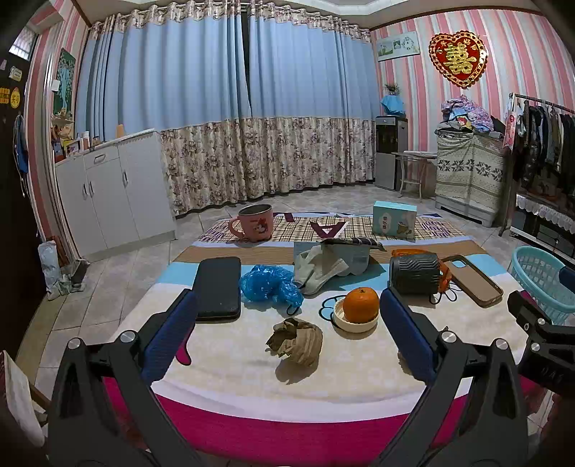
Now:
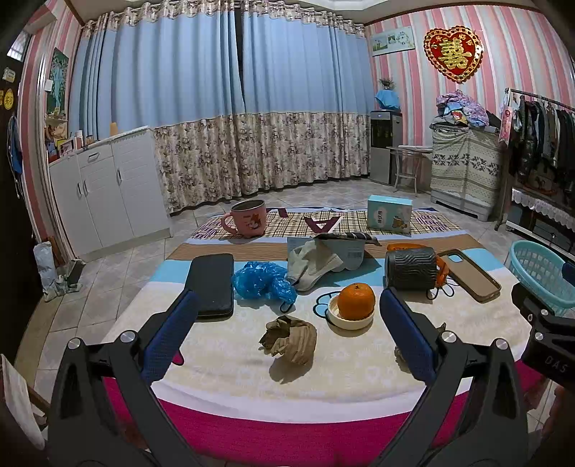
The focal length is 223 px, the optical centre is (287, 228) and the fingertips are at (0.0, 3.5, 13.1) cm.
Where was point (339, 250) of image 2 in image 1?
[344, 255]
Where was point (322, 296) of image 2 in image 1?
[328, 299]
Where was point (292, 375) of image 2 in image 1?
[297, 376]
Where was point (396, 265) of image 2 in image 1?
[400, 270]
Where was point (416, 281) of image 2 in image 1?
[419, 285]
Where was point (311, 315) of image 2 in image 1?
[316, 318]
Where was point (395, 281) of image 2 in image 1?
[399, 285]
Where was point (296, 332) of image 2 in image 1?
[302, 333]
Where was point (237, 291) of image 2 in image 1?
[244, 293]
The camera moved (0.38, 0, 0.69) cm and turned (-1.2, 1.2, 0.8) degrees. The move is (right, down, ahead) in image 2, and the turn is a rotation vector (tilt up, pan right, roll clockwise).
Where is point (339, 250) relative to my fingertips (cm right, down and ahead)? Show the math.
In image 1: (344, 255)
Lens distortion: small
With the camera's turn undone = (344, 255) rotated by (1.2, -1.2, -0.8) degrees = (339, 249)
Parallax in y = 249 - 250 = -1 px, too small to triangulate
Depth by eye ≈ 35.9 cm
Right of the camera = (x - centre x) · depth / focal length = (339 - 287) · 35.9 / 223 = 8.4 cm
Down from the camera = (y - centre y) · depth / focal length = (250 - 228) · 35.9 / 223 = 3.5 cm
From the fingertips = (right, down, depth) - fingertips = (8.4, 3.5, 35.9) - (0.0, 3.5, 13.1) = (8.4, 0.0, 22.8) cm
If I closed now, would that point be between the fingertips? no
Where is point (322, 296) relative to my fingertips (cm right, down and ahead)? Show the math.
In image 1: (328, 299)
Lens distortion: small
With the camera's turn undone = (328, 299) rotated by (1.2, -1.2, -0.8) degrees = (324, 293)
Parallax in y = 293 - 296 = -3 px, too small to triangulate
Depth by eye ≈ 30.7 cm
Right of the camera ≈ 5.0 cm
Down from the camera ≈ 9.7 cm
From the fingertips = (right, down, depth) - fingertips = (5.0, 9.7, 30.7) - (0.0, 3.5, 13.1) = (5.0, 6.2, 17.6) cm
If I closed now, would that point be between the fingertips? no
